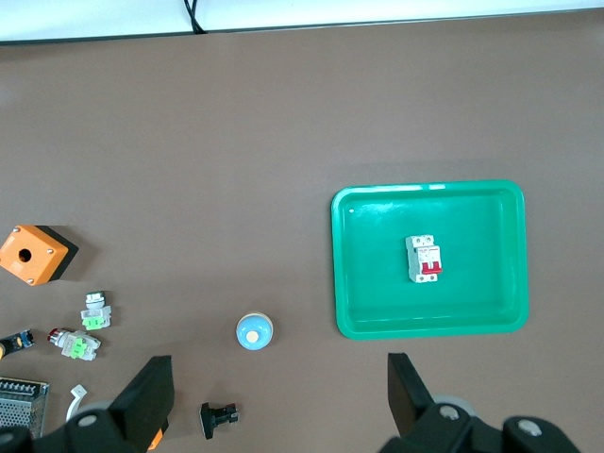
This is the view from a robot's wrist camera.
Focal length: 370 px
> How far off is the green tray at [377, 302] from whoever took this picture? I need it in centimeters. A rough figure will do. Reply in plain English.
About 65 centimetres from the camera.
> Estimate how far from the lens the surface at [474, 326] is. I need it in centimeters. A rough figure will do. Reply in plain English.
About 63 centimetres from the camera.
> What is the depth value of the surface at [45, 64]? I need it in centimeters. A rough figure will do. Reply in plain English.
Somewhere near 65 centimetres.
